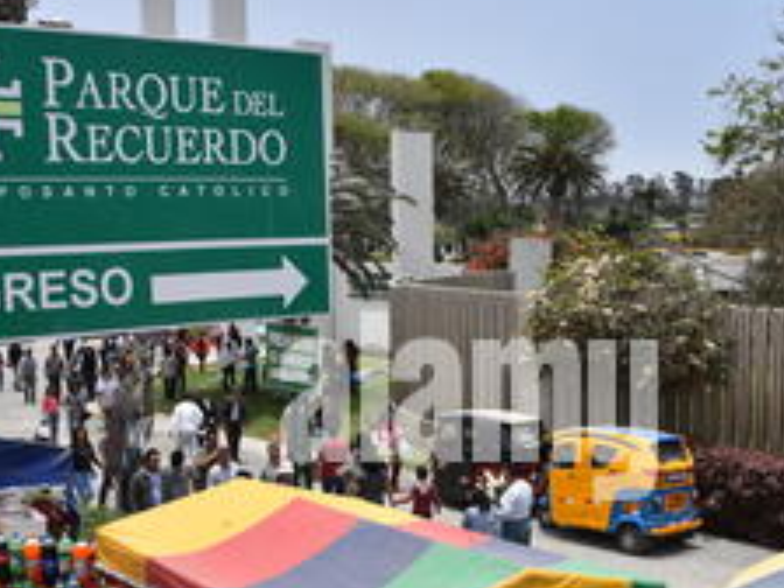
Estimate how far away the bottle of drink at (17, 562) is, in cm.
907.8
